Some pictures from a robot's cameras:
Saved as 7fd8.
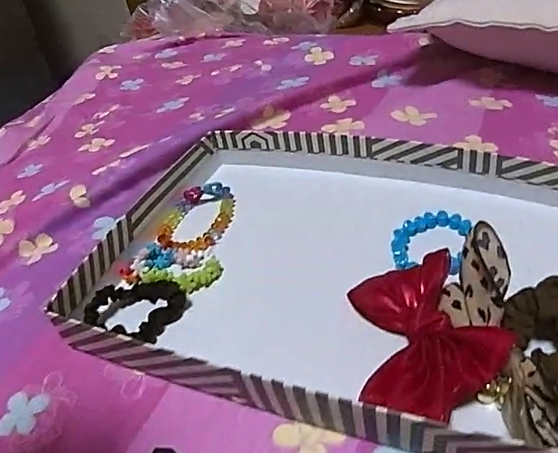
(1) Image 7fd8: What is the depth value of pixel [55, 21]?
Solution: 1607 millimeters.
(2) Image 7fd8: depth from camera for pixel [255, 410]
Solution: 252 millimeters.
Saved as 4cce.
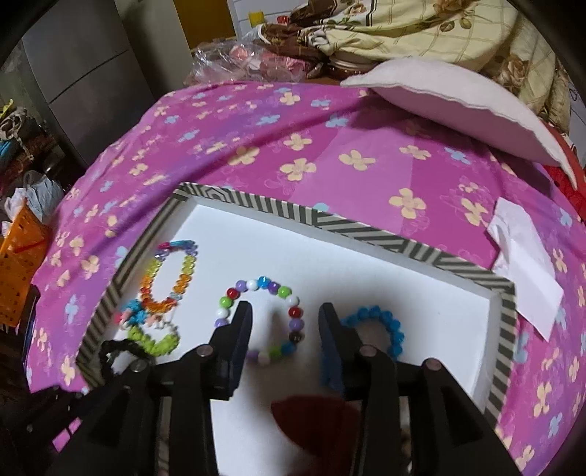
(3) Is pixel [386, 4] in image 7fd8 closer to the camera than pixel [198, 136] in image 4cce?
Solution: No.
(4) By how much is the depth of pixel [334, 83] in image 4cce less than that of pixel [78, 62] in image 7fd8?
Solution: 1224 millimeters.
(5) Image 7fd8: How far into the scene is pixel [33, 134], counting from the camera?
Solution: 675 millimeters.
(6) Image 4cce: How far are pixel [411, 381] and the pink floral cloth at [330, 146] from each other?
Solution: 278 millimeters.
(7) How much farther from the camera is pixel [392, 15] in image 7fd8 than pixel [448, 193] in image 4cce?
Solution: 661 millimeters.
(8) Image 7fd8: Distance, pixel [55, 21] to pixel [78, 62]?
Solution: 193 millimeters.
